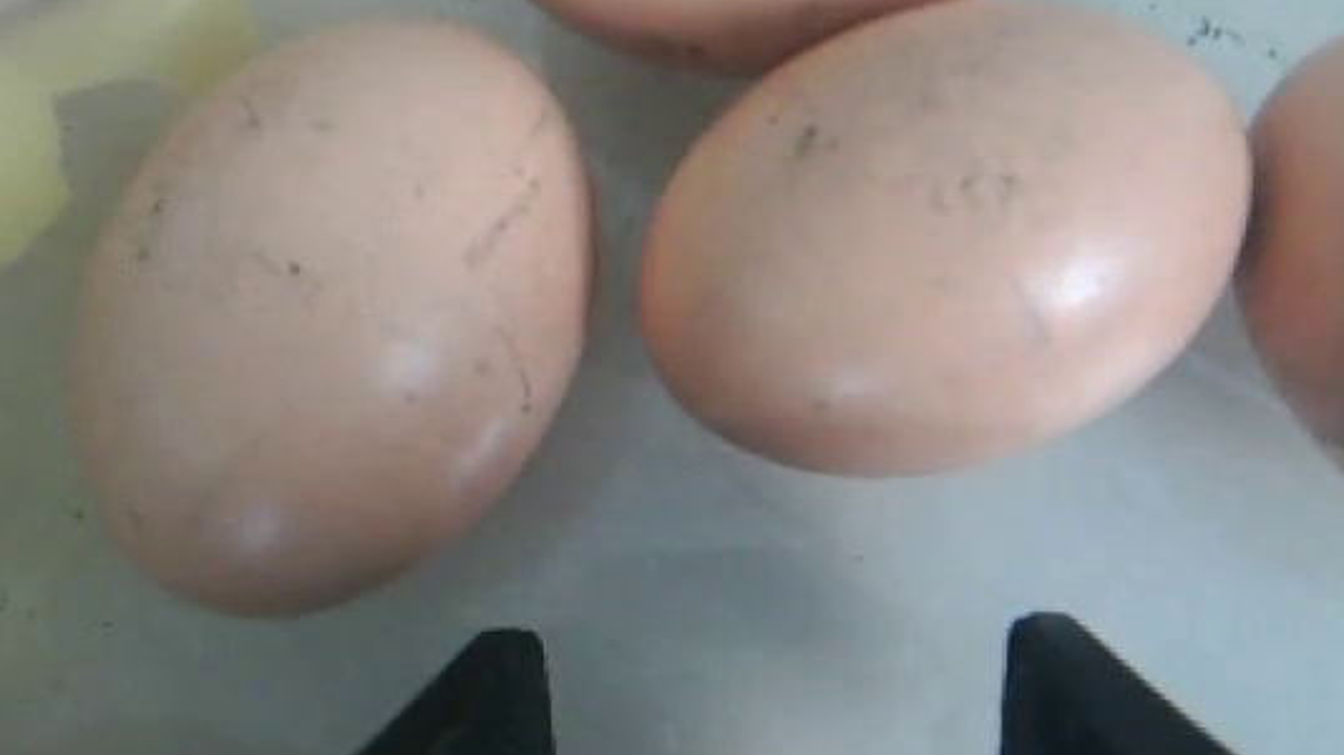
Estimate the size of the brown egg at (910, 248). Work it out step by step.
Actual size ≈ 5.5 cm
Edge pixels: (649, 336), (1243, 137)
Size in pixels = √((1243 − 649)² + (336 − 137)²) = 626 px
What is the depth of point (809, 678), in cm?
13.7
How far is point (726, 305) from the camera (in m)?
0.102
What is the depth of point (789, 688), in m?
0.137
